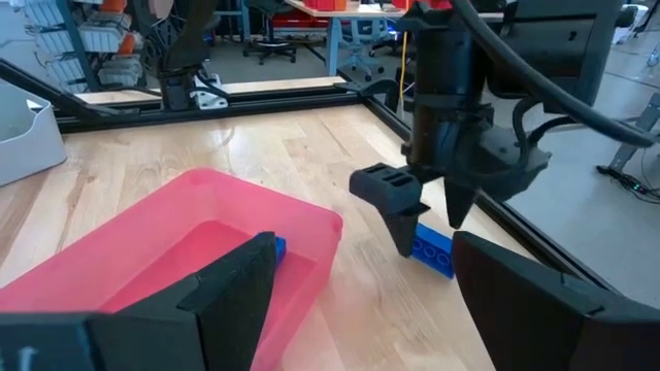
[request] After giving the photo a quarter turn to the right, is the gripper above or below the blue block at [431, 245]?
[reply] above
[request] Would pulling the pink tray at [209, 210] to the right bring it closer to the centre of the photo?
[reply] yes
